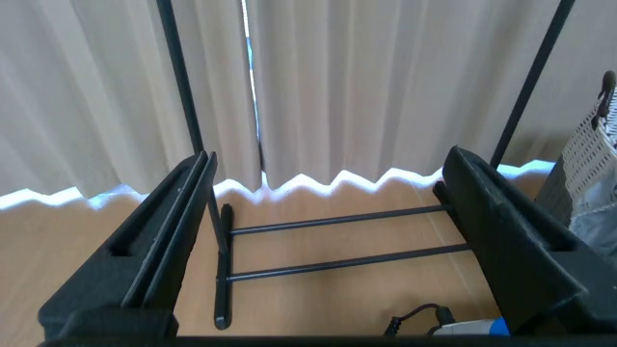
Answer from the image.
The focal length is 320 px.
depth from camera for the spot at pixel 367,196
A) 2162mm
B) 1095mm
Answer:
B
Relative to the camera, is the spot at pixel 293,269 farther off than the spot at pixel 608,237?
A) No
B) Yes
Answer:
B
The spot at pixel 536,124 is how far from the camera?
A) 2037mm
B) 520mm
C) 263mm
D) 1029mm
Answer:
D
